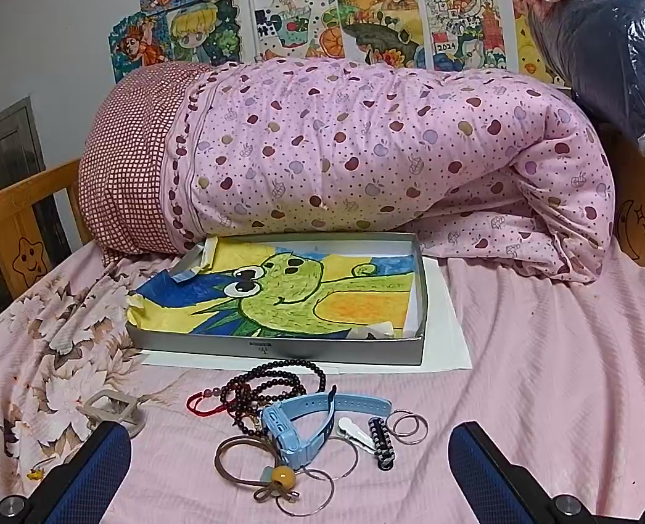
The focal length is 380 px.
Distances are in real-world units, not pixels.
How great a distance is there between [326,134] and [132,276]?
1.326 ft

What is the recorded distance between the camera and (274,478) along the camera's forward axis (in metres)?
0.236

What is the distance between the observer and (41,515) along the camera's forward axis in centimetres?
4.9

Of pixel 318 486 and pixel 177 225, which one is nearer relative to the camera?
pixel 318 486

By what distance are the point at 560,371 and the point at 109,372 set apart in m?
0.484

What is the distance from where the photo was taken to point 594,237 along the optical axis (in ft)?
1.348

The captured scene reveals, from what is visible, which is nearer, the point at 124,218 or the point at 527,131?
the point at 527,131

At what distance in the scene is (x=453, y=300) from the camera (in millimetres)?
456

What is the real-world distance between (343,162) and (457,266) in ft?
0.700

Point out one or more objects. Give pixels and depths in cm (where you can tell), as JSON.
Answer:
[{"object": "grey tray", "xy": [279, 349], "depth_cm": 37.6}, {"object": "yellow bead", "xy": [279, 476], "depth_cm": 23.7}, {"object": "dark bead necklace", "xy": [272, 383]}, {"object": "blue watch", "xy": [297, 423]}, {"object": "black clip", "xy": [383, 442], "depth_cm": 27.5}, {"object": "rolled pink quilt", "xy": [359, 158], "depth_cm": 49.1}]

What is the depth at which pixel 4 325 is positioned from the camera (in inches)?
16.92

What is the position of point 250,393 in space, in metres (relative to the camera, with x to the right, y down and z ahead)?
(-0.068, 0.124, 0.342)

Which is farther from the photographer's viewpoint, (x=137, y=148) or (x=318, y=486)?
(x=137, y=148)

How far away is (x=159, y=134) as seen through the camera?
58.9 centimetres

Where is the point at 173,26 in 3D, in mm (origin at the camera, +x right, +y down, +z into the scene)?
(-483, -842, 1059)

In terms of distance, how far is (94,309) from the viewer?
512mm

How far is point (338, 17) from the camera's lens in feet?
3.412

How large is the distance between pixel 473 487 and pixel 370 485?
0.186m
